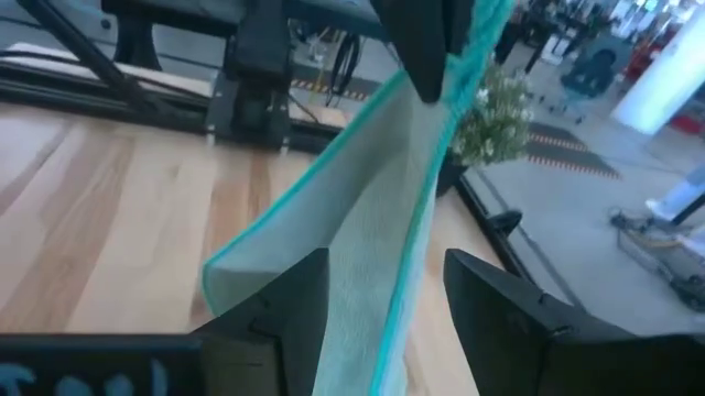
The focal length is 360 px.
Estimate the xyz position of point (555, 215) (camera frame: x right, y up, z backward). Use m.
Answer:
(1.432, -0.103, -2.539)

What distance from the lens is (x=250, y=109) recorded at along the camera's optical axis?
0.517 metres

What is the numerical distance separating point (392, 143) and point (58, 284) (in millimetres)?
324

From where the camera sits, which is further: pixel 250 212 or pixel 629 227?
pixel 629 227

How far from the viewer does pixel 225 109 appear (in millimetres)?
543

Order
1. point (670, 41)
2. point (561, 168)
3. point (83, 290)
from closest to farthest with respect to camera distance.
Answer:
point (83, 290) → point (561, 168) → point (670, 41)

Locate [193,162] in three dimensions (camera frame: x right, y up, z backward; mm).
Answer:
(-216, 51, -476)

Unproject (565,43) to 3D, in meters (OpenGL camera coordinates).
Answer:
(2.795, 2.090, -4.703)

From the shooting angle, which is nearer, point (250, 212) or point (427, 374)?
point (427, 374)

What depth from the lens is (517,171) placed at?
9.604 ft

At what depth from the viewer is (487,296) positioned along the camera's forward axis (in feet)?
0.256

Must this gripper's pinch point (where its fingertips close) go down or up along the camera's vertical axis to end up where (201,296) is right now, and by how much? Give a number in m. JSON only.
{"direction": "down", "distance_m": 0.071}

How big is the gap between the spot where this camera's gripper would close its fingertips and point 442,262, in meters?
0.390

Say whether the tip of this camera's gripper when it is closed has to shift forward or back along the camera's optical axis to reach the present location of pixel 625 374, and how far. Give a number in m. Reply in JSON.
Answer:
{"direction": "back", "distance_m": 0.065}

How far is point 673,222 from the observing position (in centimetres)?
275.5

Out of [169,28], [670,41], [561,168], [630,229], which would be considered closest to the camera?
[169,28]

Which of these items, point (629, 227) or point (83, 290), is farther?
point (629, 227)

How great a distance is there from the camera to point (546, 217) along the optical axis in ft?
8.100

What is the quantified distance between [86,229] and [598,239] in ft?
9.480

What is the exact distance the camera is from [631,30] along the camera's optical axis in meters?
4.345

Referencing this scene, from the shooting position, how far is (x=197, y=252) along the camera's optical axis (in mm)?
370

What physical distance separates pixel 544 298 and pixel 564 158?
156.25 inches

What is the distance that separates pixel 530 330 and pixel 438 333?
350mm

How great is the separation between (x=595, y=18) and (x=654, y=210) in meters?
2.806

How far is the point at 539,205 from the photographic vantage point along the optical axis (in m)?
2.580

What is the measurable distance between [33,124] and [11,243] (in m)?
0.200

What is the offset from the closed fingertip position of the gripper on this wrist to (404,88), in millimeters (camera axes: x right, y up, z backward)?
(8, 61, -26)
